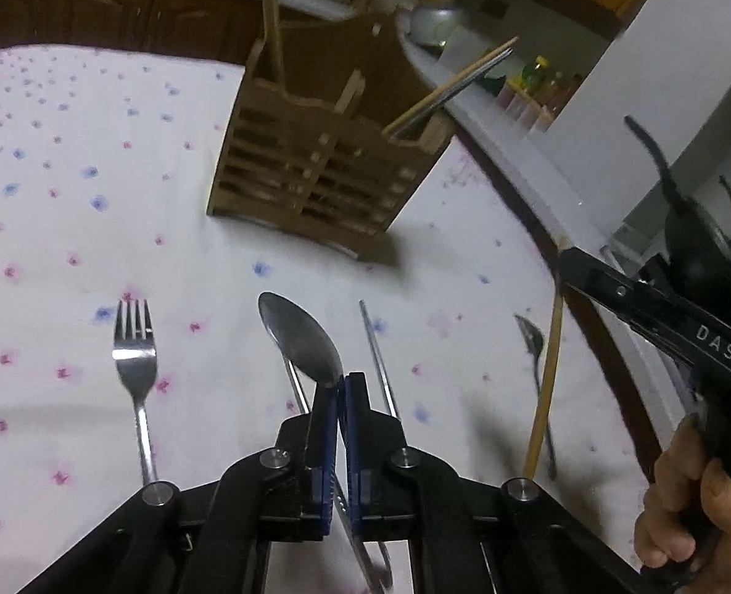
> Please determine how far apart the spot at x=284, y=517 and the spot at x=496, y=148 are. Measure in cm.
~71.0 cm
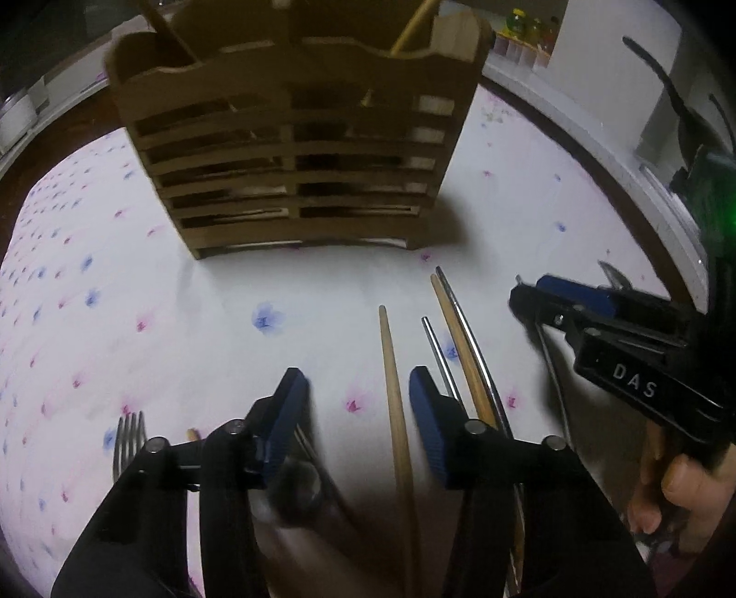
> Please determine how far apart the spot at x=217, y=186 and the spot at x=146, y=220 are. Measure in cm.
~10.7 cm
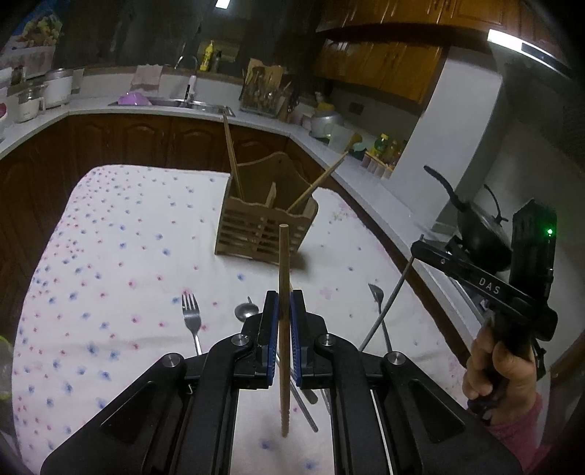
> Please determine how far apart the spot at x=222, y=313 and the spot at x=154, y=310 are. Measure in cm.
~9.7 cm
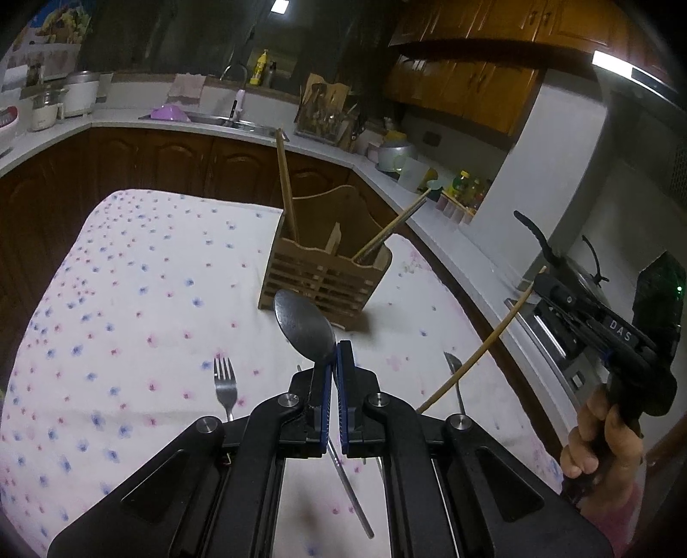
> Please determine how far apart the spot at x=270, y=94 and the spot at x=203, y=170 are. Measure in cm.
~73.2 cm
